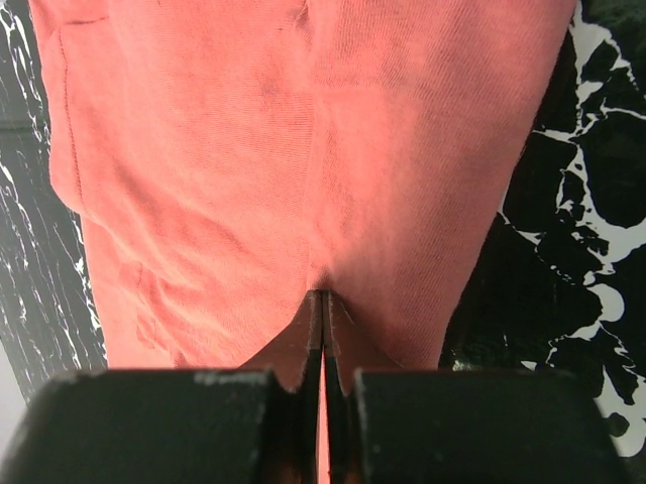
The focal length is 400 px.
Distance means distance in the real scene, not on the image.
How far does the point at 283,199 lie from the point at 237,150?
1.04 inches

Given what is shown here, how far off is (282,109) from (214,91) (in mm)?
32

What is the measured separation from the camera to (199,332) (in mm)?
203

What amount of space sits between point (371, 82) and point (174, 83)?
3.56 inches

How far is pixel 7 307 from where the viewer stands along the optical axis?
1.852 ft

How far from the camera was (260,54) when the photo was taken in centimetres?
13.4

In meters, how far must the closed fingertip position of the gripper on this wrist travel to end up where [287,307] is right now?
0.020

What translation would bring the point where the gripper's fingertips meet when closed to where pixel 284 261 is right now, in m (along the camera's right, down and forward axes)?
(-0.015, -0.013, 0.007)

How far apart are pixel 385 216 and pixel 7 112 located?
36.4 cm

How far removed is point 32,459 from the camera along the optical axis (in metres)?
0.030

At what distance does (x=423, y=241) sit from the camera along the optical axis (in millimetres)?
111

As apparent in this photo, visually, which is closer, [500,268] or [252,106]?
[500,268]

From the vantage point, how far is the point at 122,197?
20.4cm

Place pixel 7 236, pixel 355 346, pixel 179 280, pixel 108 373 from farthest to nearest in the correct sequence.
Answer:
1. pixel 7 236
2. pixel 179 280
3. pixel 355 346
4. pixel 108 373

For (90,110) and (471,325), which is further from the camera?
(90,110)

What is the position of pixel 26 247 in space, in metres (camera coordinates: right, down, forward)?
(-0.314, 0.001, 0.409)

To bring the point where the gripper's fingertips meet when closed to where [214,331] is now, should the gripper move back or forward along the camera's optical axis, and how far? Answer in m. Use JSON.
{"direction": "forward", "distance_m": 0.046}

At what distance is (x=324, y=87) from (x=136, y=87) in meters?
0.103

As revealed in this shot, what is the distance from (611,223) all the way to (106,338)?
0.988ft

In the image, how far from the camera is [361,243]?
0.125 m

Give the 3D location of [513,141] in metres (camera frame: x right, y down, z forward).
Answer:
(0.045, -0.026, 0.096)

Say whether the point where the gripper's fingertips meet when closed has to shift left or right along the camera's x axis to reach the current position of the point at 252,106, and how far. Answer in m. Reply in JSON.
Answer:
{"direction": "left", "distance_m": 0.025}

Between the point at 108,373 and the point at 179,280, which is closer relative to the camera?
the point at 108,373

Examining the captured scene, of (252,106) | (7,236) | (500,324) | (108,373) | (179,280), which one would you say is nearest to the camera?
(108,373)

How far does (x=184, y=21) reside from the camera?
145mm

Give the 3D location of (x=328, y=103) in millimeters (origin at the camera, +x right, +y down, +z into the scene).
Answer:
(0, -45, 123)

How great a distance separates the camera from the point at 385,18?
0.102 meters
